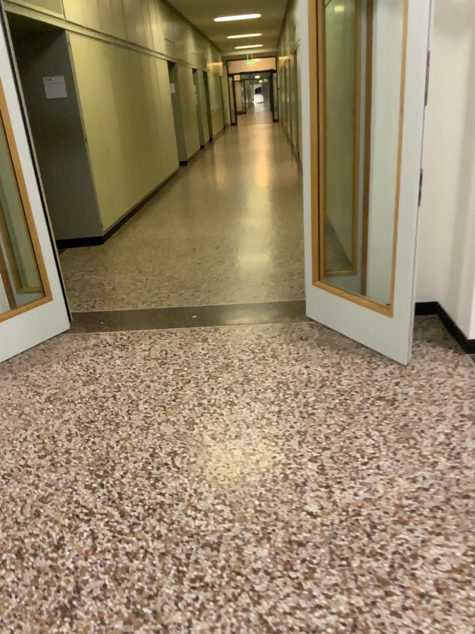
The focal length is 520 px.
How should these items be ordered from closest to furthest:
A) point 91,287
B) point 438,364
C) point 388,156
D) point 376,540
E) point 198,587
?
1. point 198,587
2. point 376,540
3. point 438,364
4. point 388,156
5. point 91,287

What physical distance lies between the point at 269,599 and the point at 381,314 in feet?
5.82

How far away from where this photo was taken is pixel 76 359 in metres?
3.36

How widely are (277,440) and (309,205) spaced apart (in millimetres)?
1668

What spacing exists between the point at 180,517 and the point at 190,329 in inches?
69.5

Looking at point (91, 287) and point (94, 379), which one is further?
point (91, 287)

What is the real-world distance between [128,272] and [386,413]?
306cm

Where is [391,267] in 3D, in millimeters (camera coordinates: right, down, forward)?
(826, -227, 2793)

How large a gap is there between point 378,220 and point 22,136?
92.9 inches

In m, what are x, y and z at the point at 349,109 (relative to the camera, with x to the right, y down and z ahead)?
(0.70, -1.26, 3.28)

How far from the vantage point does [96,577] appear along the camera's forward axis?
5.87 feet

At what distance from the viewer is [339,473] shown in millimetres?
2184

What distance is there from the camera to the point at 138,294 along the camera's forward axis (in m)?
4.36

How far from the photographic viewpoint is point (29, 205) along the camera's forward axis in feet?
11.6

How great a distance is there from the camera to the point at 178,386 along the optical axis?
2.94m

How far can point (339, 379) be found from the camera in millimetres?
2891

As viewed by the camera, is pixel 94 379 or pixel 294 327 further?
pixel 294 327

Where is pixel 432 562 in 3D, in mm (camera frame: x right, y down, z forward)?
(655, 839, 1741)

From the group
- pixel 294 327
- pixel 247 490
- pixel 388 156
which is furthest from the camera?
pixel 294 327

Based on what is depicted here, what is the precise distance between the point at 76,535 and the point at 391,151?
259 centimetres

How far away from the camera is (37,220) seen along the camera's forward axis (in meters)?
3.61

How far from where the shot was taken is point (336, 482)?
6.98ft
